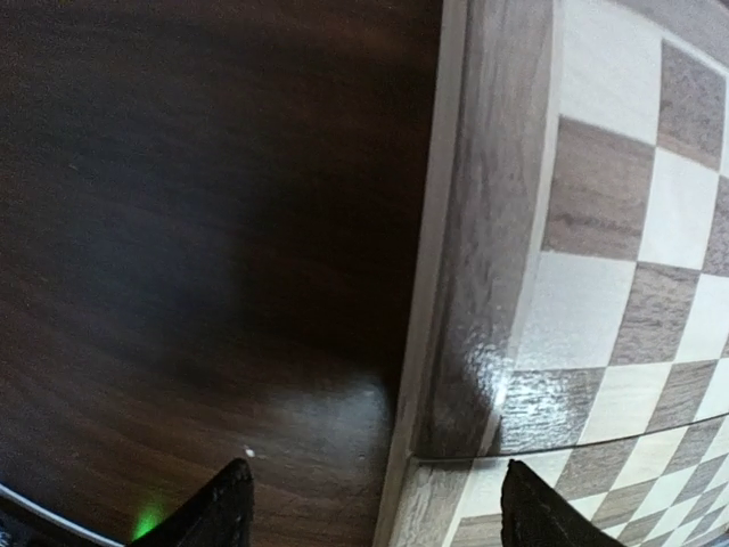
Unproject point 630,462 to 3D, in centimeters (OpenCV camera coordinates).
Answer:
(10.1, 7.0, 11.7)

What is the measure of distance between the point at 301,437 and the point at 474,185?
0.093 m

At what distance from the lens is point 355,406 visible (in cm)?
11.5

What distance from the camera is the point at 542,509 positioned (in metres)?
0.067

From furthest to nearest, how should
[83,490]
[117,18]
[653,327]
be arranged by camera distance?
[83,490]
[653,327]
[117,18]

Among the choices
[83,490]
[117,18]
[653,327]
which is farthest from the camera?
[83,490]

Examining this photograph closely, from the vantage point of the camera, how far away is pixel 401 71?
3.37 inches

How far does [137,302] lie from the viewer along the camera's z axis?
0.320ft

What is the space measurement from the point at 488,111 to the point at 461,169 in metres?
0.015

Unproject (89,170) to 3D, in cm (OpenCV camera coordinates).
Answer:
(-8.0, -3.2, 8.4)

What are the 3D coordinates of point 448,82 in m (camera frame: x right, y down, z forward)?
(0.017, -0.047, 0.081)

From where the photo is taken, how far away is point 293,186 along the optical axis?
0.304ft

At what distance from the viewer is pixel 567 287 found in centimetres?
9.1

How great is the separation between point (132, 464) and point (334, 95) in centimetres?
14.6

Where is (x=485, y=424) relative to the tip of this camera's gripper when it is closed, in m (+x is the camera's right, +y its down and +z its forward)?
(0.030, -0.013, 0.008)

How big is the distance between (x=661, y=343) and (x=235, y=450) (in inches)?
5.82

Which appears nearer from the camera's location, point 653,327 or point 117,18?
point 117,18

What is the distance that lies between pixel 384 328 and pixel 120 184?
85 mm

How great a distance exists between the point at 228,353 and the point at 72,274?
2.22 inches

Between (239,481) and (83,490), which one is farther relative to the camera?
(83,490)

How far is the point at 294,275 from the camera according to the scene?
0.100 meters

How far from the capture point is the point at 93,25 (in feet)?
0.230

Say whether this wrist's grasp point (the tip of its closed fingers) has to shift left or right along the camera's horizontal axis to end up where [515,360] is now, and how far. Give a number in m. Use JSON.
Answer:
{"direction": "right", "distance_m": 0.036}

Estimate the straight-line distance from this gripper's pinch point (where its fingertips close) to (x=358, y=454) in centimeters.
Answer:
3.0

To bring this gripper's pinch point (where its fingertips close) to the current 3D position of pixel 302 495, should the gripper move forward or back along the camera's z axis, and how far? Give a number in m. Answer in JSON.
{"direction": "forward", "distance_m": 0.034}

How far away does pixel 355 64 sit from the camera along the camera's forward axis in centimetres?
8.4

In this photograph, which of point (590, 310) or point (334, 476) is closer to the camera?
point (590, 310)
